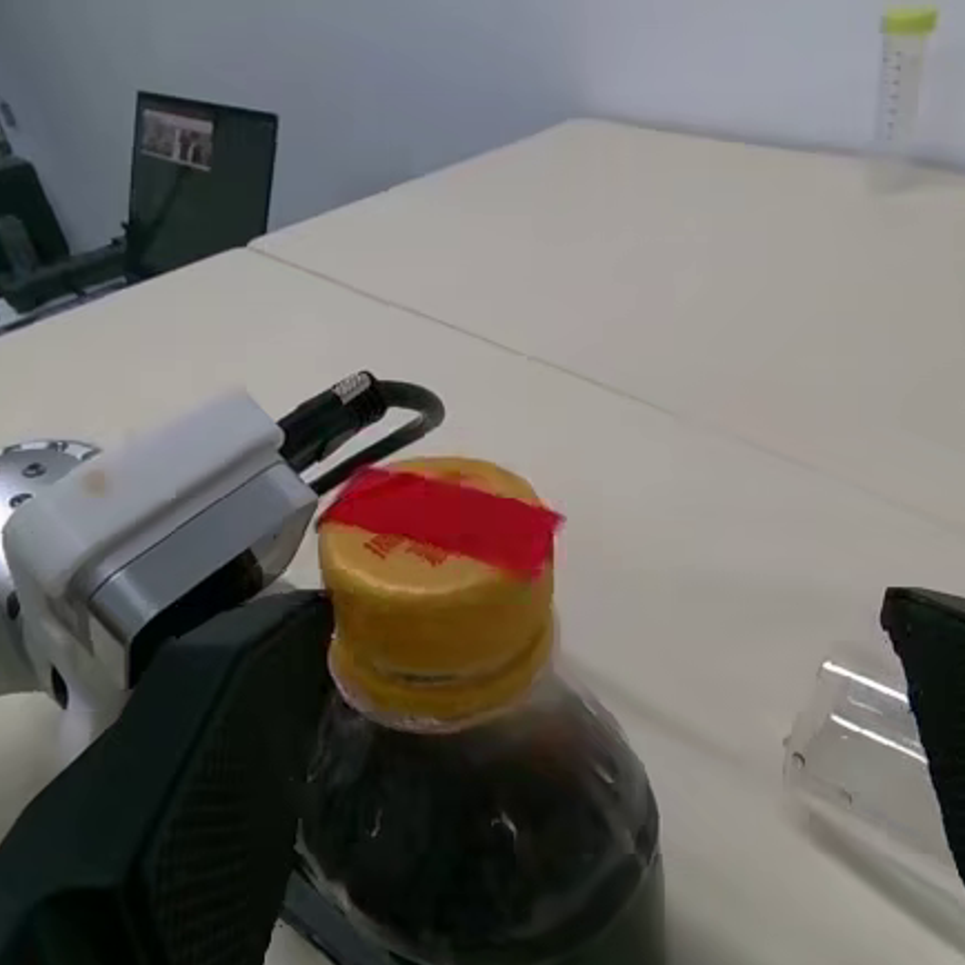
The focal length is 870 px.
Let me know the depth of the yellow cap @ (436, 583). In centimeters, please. 9.1 cm
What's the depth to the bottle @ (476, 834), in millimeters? 111 mm
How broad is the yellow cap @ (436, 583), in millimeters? 25 mm
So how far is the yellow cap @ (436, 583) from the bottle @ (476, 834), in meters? 0.039 m
